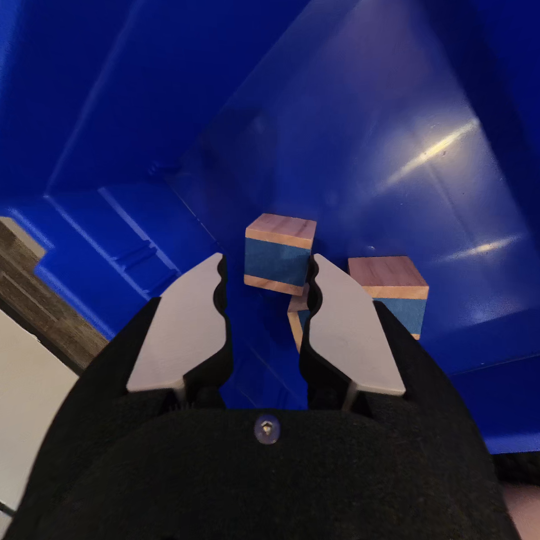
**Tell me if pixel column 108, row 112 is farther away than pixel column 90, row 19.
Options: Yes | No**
Yes

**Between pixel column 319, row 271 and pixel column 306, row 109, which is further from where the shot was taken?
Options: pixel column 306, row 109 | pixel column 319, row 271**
pixel column 306, row 109

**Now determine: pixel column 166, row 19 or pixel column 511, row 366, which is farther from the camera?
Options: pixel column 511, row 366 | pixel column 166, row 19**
pixel column 511, row 366

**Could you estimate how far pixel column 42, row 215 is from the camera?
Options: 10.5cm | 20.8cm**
10.5cm

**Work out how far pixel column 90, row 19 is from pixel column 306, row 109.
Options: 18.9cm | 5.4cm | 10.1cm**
10.1cm

